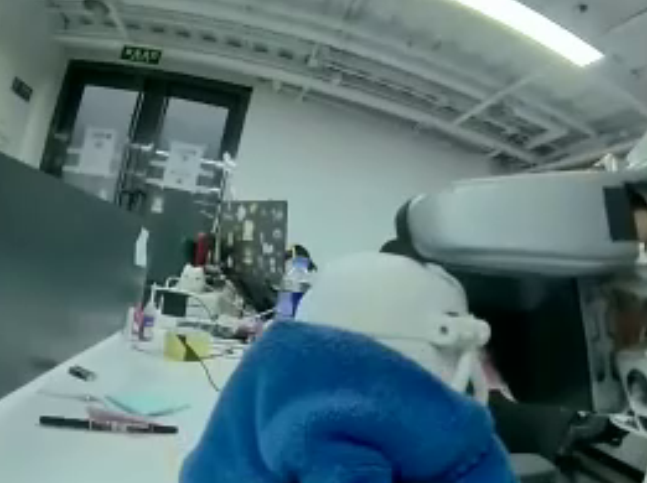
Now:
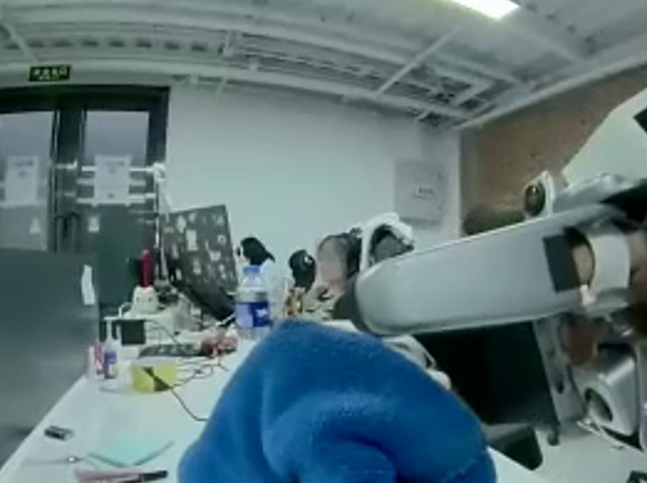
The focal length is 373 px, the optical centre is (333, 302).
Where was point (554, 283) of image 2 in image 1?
[610, 231]
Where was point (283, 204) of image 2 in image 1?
[343, 218]
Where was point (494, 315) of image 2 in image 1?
[545, 254]
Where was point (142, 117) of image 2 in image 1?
[221, 113]
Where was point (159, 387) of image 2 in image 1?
[189, 357]
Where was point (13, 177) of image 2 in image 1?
[90, 146]
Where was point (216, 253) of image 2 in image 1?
[270, 247]
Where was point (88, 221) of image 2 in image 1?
[152, 201]
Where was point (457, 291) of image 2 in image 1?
[508, 219]
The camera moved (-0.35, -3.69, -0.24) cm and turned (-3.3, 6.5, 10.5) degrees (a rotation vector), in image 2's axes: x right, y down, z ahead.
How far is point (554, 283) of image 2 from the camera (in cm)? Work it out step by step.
Match in image 1: (610, 231)
Lens distortion: too large to triangulate
Estimated depth ≈ 11.3 cm
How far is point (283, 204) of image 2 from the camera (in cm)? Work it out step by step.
Match in image 1: (343, 218)
Lens distortion: small
With the camera's turn undone = (343, 218) rotated by (3.3, -6.5, -10.5) degrees = (283, 198)
Disparity in y = 198 − 204 = -6 px, too small to triangulate
Estimated depth ≈ 351.8 cm
